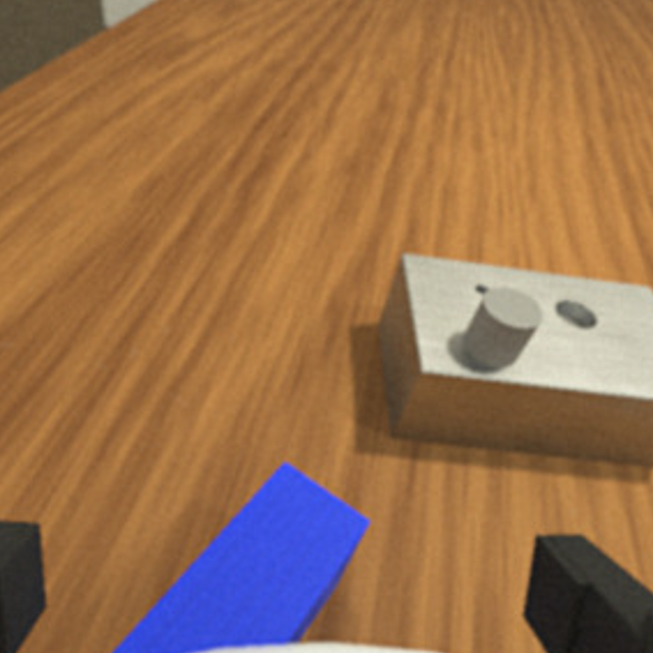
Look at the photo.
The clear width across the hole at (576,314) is 1.5 centimeters.
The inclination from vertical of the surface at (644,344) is 90 deg.
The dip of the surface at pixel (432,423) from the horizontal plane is 90 deg.
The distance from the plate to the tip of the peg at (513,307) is 1.7 centimeters.
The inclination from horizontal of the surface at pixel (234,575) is 0 deg.
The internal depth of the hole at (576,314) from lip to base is 0.6 centimeters.
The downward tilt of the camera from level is 42 deg.
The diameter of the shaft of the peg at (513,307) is 1.8 centimeters.
